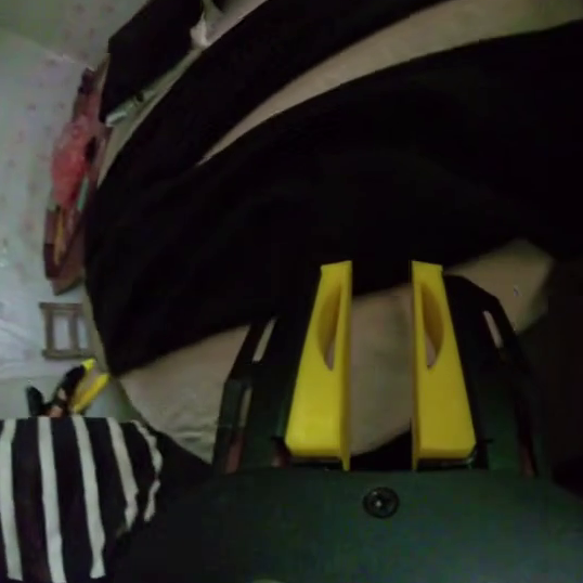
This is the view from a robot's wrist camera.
how far the spot at (295, 69) from the bed at pixel (464, 11)
Report lengths in centimetres. Roughly is fine. Write numbers in words.
Twenty centimetres

how far the spot at (477, 3) from the spot at (378, 69)
Report lengths in centimetres. Roughly is fine. Write numbers in words.
Twelve centimetres

how far the spot at (186, 367) from the spot at (375, 38)
Report lengths in centimetres. Roughly is fine. Write numbers in words.
Forty-six centimetres

how far the spot at (327, 0) from the spot at (231, 85)
Report lengths in centimetres. Roughly is fine. Write numbers in words.
Seventeen centimetres

How far is the bed at pixel (464, 11) from me, looking through this camera (centimetres)? Roughly is fine. Write numbers in words.
Seventeen centimetres

How far is the spot at (375, 38) from me, looking through this camera (centimetres)? Roughly is fine. Write numbers in words.
Twenty-three centimetres

Is the distance from the camera to the spot at (477, 3) greater than the distance to the spot at (295, 69)? True or false?
False

